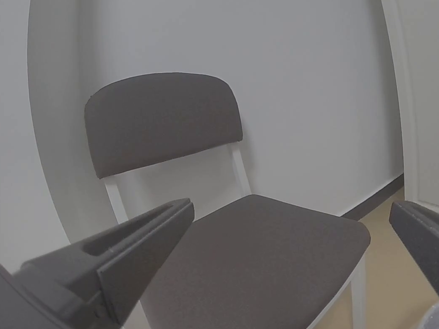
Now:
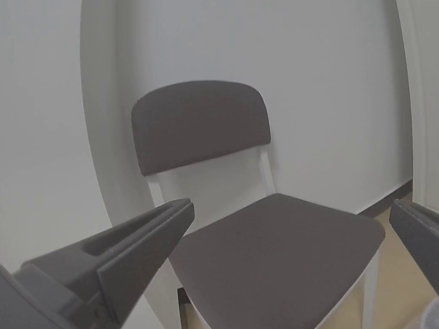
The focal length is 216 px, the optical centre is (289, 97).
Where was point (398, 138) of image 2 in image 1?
[385, 132]
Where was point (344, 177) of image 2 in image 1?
[329, 175]
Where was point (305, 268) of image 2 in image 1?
[272, 283]
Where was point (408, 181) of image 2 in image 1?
[395, 179]
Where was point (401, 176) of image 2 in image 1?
[390, 174]
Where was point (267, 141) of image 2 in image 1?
[239, 138]
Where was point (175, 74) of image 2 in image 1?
[139, 69]
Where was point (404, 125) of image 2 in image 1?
[392, 118]
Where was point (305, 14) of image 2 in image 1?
[280, 2]
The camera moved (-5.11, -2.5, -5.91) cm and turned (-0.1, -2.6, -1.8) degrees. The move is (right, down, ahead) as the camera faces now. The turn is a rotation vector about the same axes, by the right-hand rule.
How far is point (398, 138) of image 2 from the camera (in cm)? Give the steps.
Match in image 1: (385, 132)
Lens distortion: too large to triangulate
Depth ≈ 115.5 cm
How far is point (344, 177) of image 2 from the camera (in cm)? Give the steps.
Match in image 1: (329, 175)
Lens distortion: small
Without the rotation = (329, 175) rotated by (0.1, 2.6, 1.8) degrees = (337, 177)
Parallax in x = 337 - 344 = -7 px, too small to triangulate
Depth ≈ 95.5 cm
